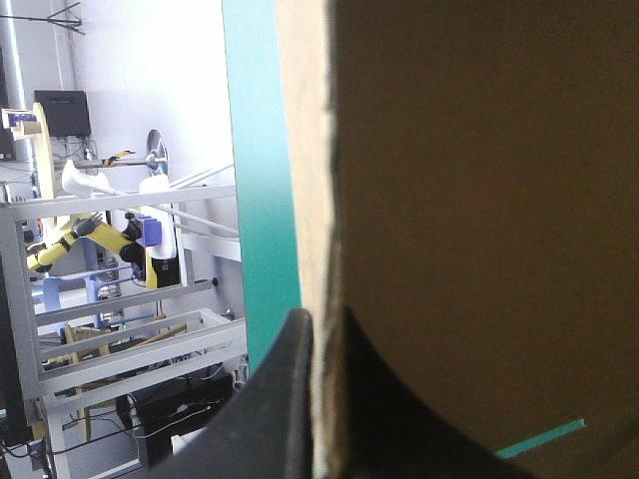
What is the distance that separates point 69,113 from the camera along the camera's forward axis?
14.133ft

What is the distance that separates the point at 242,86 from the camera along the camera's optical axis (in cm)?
53.8

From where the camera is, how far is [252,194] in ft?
1.80

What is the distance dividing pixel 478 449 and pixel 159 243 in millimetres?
2698

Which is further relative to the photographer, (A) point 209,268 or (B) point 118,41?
(B) point 118,41

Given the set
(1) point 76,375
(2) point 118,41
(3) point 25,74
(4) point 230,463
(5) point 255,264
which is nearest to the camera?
(4) point 230,463

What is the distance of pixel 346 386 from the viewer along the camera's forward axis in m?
0.08

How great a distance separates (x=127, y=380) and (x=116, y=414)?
431 millimetres

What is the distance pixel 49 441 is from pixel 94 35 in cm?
344.2

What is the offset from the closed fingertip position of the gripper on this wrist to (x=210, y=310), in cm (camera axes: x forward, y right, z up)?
(247.2, -55.2, -47.3)

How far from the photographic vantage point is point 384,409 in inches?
2.93

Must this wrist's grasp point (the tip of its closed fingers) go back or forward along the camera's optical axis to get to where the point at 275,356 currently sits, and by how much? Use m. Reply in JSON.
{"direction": "back", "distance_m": 0.028}

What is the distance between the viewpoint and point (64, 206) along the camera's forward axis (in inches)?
65.48

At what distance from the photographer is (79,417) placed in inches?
76.65

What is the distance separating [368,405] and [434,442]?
0.043ft

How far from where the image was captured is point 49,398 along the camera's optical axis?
169.2cm

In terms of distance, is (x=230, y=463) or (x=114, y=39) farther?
(x=114, y=39)

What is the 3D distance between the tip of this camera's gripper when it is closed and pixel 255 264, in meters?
0.45

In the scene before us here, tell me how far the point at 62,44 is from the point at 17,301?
3691mm

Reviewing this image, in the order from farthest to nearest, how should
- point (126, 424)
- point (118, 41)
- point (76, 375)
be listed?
point (118, 41), point (126, 424), point (76, 375)

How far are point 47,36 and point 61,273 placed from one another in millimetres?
2215

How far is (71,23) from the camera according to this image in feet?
14.37

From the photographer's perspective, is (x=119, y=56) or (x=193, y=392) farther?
(x=119, y=56)

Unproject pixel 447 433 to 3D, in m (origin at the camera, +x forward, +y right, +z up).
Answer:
(0.068, 0.018, -0.030)

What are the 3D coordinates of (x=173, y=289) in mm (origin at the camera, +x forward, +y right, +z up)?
(2697, -773, -410)

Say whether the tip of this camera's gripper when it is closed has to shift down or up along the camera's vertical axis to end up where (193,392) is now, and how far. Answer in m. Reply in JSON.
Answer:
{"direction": "down", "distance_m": 0.775}

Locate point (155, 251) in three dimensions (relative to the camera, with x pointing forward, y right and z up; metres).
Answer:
(2.657, -0.858, -0.200)
